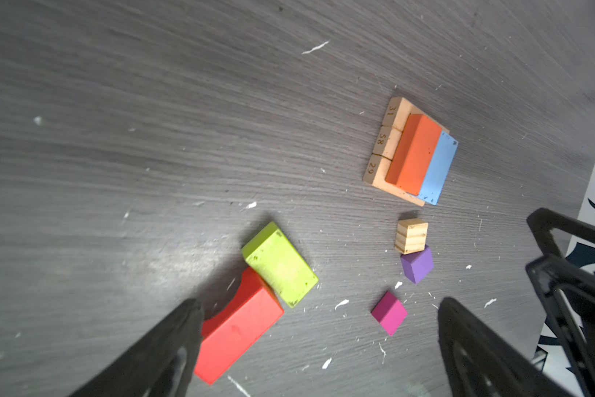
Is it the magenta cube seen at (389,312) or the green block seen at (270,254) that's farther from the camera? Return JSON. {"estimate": "magenta cube"}
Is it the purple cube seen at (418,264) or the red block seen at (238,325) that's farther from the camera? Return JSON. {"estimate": "purple cube"}
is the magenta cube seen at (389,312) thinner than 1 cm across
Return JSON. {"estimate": false}
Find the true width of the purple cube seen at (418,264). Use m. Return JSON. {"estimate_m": 0.034}
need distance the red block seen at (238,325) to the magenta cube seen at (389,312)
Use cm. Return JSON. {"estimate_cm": 16.2}
